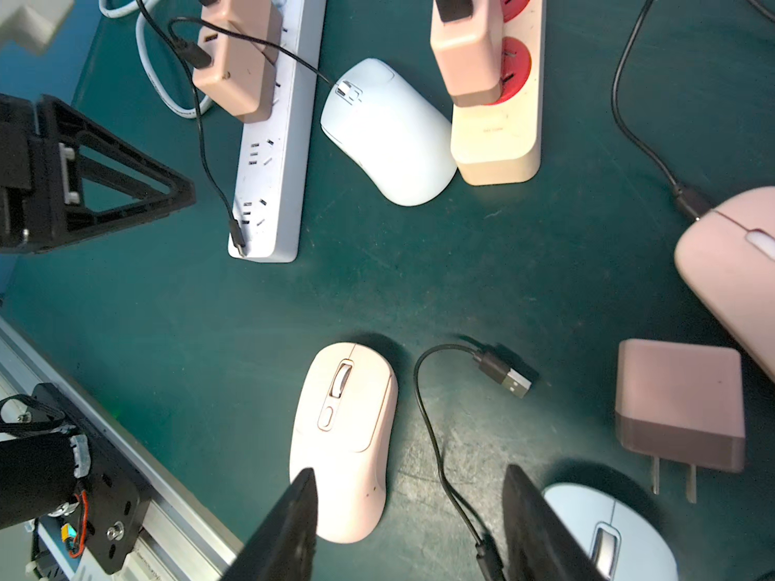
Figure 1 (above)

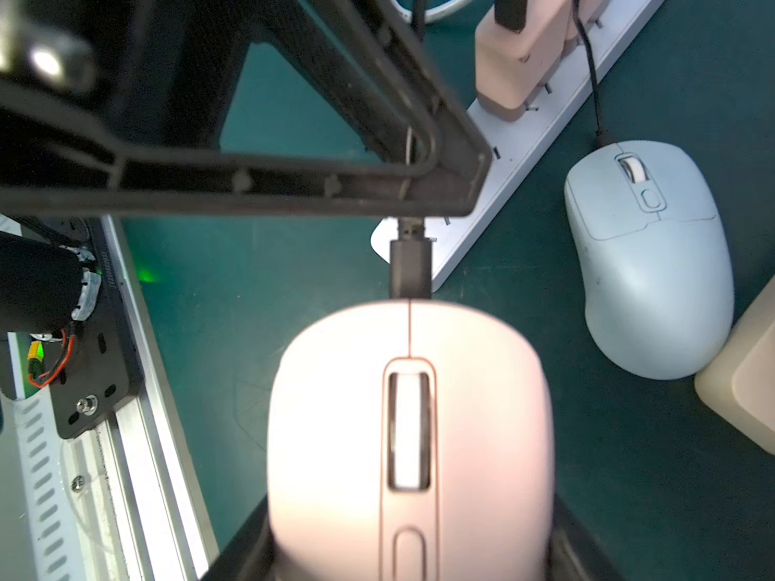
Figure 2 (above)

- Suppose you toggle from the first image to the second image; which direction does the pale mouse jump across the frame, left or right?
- right
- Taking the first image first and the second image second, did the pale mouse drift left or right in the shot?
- right
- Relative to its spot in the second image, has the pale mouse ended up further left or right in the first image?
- left
